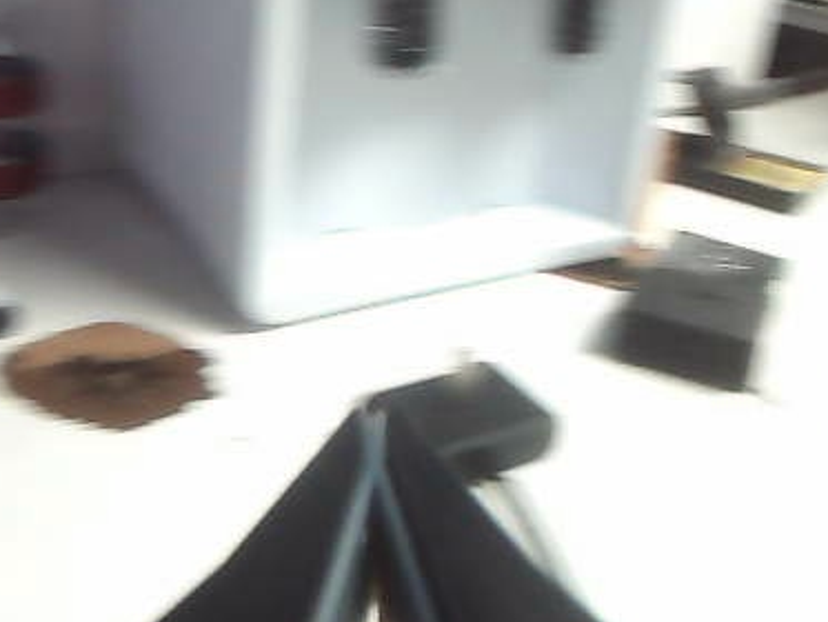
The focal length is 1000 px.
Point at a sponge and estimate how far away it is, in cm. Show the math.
Pixel: (709, 307)
Edges: (632, 292), (762, 327)
Span in pixels = √((762 − 632)² + (327 − 292)²) = 135 px
Physical span ≈ 6.1 cm
Distance from the camera = focal length × physical span ÷ span in pixels = 1000 × 6.1 ÷ 135 = 45.2 cm
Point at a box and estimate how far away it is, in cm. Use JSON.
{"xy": [471, 416], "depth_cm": 41.1}
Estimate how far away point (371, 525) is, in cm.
8.3
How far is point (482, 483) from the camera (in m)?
0.40
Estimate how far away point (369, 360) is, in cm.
48.3
